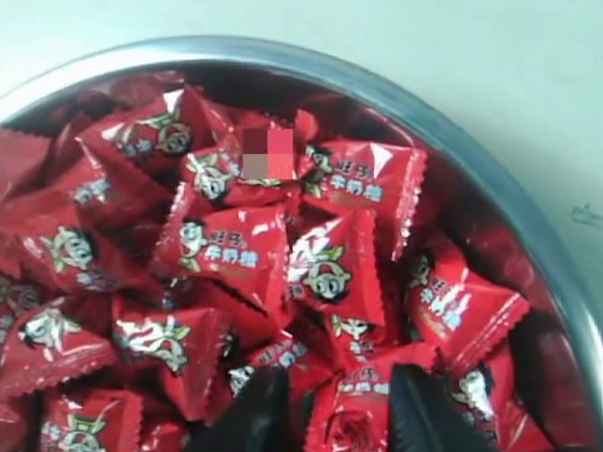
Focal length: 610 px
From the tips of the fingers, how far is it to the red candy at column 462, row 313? 5.6 centimetres
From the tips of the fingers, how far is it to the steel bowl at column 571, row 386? 6.3 centimetres
